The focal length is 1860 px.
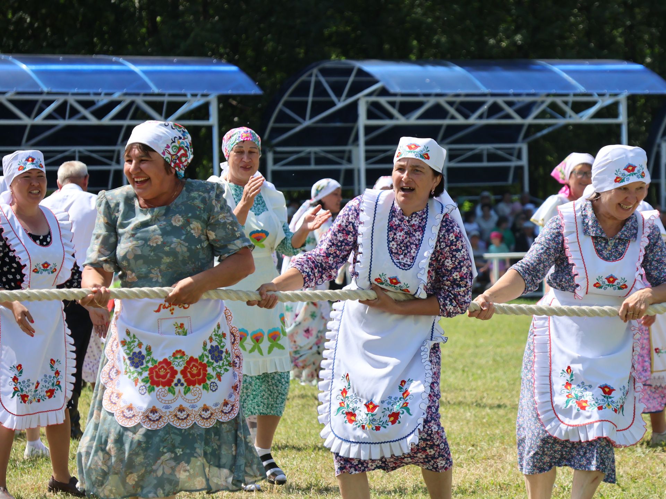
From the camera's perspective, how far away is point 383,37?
47.4m

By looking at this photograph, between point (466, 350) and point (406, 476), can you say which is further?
point (466, 350)

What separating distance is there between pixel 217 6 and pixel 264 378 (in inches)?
1313

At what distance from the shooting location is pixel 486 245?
120 feet

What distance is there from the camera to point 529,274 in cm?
891

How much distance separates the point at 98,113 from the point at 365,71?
719cm

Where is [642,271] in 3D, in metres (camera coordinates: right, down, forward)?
(1.47, 0.10, 8.85)

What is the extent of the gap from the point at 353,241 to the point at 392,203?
0.28 m

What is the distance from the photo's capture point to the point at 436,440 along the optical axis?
8.16 m

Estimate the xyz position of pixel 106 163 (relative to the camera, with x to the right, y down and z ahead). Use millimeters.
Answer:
(-5152, -1962, 42281)

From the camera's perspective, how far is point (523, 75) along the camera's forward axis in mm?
34719

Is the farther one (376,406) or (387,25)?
(387,25)

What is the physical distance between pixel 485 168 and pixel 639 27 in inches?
268

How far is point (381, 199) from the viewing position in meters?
8.46

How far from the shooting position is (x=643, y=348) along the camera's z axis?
42.5 ft

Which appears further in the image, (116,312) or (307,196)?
(307,196)

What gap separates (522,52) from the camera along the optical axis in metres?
46.9

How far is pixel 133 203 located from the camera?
7.98 metres

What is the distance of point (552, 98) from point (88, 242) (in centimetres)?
2376

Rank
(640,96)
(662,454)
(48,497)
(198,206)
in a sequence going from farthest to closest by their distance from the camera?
(640,96) > (662,454) > (48,497) > (198,206)

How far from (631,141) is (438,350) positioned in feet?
141

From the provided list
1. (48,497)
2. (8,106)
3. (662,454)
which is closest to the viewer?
(48,497)

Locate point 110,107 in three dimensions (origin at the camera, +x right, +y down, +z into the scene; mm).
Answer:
(-4739, -3028, 39500)
